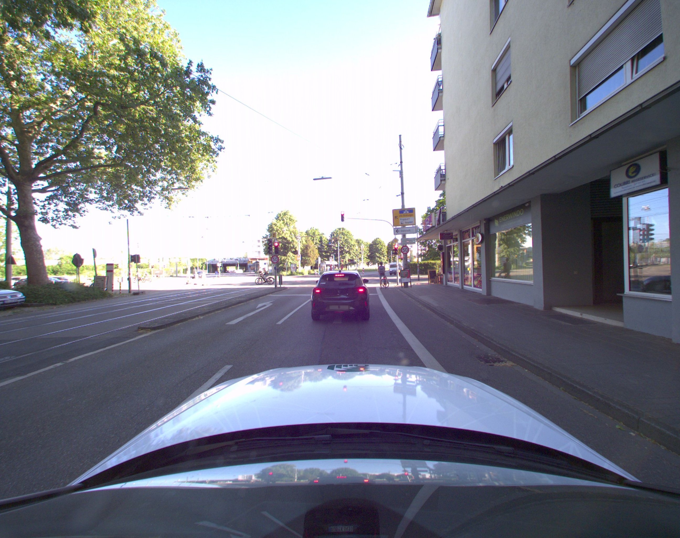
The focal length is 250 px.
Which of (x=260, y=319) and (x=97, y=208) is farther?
(x=97, y=208)

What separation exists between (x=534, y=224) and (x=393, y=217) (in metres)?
10.7

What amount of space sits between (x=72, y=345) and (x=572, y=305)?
11.9 m

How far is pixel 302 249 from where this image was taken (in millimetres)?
64541

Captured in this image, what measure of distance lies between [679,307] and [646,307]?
65 centimetres

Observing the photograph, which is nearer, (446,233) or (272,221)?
(446,233)

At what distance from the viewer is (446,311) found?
25.5 feet

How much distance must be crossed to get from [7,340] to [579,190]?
14.6m

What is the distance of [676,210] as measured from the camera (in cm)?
391

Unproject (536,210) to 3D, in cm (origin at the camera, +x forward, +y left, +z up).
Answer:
(717, -541, 158)

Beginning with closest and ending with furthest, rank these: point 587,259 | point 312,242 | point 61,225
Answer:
point 587,259 < point 61,225 < point 312,242

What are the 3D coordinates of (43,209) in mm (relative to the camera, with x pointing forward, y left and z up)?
(16955, 20091, 3829)

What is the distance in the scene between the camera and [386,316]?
7.84 meters

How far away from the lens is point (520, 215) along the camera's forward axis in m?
8.28

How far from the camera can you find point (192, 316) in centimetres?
779

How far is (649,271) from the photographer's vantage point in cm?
446

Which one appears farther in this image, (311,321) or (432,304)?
(432,304)

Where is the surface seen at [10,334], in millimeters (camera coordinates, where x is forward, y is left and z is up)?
(6435, 8442, -1665)

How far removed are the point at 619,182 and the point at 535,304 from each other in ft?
12.2

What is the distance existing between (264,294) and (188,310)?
5381 mm

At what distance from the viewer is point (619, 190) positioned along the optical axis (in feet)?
15.7

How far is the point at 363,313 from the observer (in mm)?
7237

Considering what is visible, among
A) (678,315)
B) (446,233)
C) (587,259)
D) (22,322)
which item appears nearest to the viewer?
(678,315)
